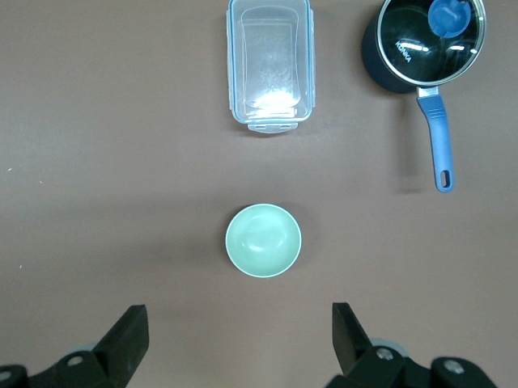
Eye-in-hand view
**Question:** Estimate how much forward motion is left before the fingertips draw level with the green bowl at (263,240). (Unit: cm)
**Answer:** ~42.1 cm

**Question:** gripper axis vs the green bowl at (263,240): inside 3 cm?
**Answer:** nope

